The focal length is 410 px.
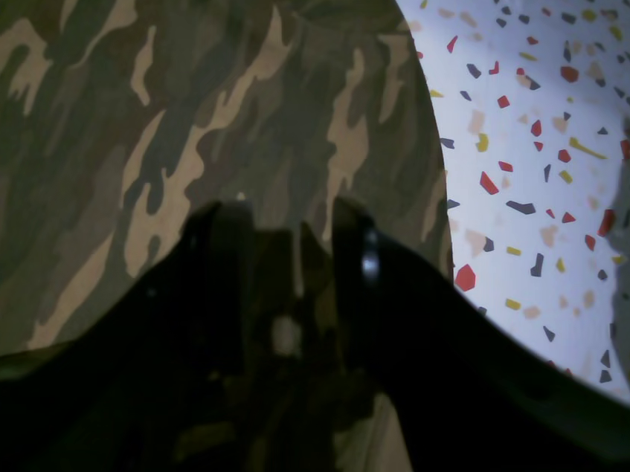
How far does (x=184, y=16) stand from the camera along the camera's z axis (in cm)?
21.1

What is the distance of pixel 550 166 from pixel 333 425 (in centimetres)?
20.8

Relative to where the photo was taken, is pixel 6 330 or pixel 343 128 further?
pixel 343 128

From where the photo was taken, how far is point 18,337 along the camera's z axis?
0.156 meters

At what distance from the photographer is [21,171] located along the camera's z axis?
0.169m

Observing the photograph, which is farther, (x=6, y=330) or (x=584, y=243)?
(x=584, y=243)

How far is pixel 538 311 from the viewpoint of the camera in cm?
24.0

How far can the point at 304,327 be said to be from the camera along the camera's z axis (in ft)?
0.643

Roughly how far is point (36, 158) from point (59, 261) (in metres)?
0.047

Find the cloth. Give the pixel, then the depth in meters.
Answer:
(35, 154), 0.172 meters

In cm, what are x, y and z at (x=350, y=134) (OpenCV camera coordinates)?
(1.9, -5.6, 22.7)

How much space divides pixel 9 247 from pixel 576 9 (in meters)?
0.399

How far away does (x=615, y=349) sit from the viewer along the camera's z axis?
0.823 ft

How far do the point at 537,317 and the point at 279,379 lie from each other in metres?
0.152

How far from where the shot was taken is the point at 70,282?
16.7cm

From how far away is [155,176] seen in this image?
0.616ft

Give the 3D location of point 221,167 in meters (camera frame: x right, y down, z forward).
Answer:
(-0.047, -0.034, 0.200)
